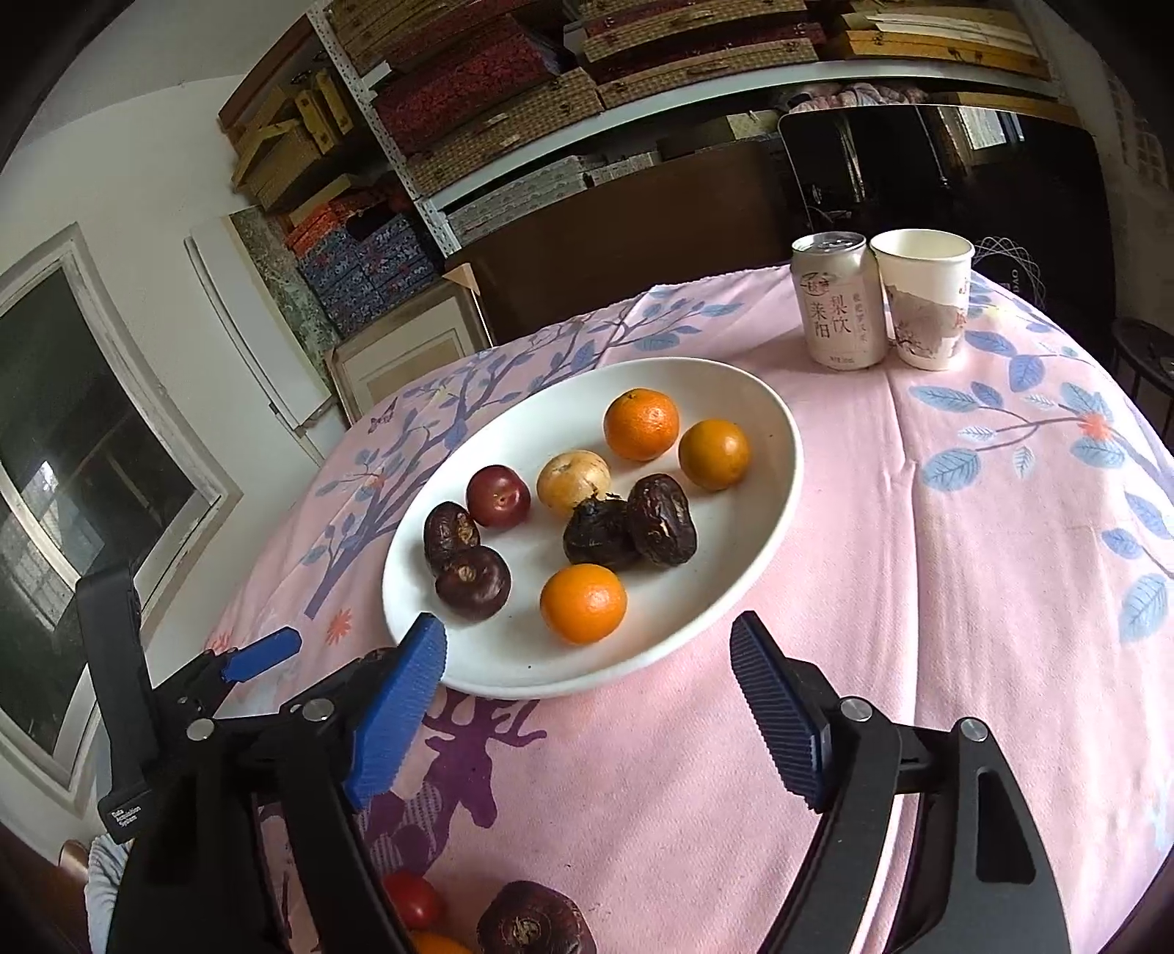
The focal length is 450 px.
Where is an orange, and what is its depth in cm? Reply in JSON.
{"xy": [585, 597], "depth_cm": 18.2}
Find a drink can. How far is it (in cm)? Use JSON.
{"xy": [833, 266], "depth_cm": 22.6}
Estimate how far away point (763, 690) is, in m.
0.089
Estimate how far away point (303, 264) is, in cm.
120.4
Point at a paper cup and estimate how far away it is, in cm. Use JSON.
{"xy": [923, 263], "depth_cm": 18.0}
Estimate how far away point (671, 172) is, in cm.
81.7
